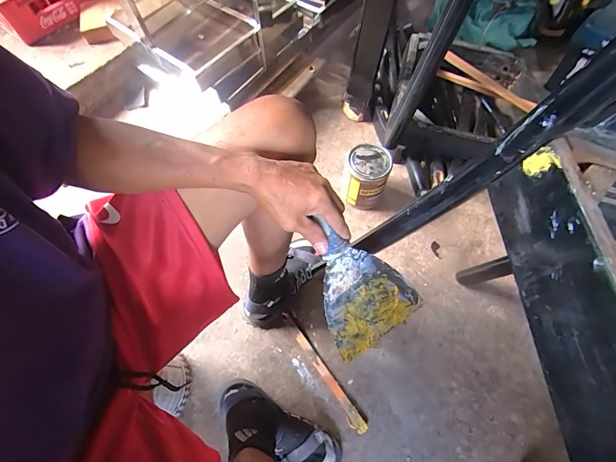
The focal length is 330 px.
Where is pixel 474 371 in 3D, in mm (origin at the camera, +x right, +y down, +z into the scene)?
(336, 284, 671)

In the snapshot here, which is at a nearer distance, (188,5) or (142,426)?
(142,426)

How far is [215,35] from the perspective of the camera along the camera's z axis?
1135 millimetres

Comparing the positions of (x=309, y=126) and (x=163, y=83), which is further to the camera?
(x=163, y=83)

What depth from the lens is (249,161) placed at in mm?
340

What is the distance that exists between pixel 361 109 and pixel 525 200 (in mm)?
717

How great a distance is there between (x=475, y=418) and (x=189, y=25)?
1390 millimetres

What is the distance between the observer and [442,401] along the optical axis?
2.122ft

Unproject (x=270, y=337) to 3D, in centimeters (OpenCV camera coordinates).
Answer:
(-8.1, 22.7, 70.8)

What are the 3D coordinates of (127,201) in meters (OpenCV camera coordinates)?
(-0.202, -0.034, 0.372)

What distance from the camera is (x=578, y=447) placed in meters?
0.21

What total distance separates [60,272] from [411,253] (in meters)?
0.68

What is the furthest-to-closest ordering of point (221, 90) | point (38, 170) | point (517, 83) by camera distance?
point (517, 83) > point (221, 90) > point (38, 170)

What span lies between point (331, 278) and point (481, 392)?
488mm

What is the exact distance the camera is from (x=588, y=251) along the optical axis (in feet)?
0.75

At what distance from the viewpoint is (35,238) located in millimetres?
261

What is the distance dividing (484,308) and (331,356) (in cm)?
35.1

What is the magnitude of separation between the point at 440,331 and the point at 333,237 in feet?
1.49

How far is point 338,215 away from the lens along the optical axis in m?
0.37

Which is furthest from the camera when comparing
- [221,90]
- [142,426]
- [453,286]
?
[221,90]

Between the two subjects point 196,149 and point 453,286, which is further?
point 453,286

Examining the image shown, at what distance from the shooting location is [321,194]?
1.130ft

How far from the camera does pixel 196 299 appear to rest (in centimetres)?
43.7
